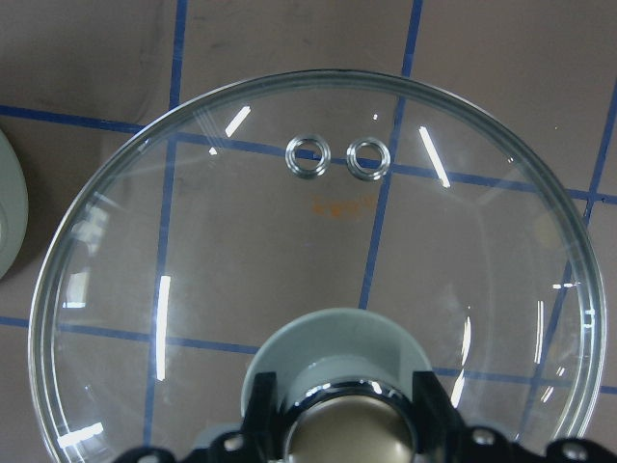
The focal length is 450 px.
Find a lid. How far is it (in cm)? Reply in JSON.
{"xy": [285, 197], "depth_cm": 45.6}
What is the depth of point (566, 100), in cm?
48.4
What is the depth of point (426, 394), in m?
0.138
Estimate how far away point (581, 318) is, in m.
0.205
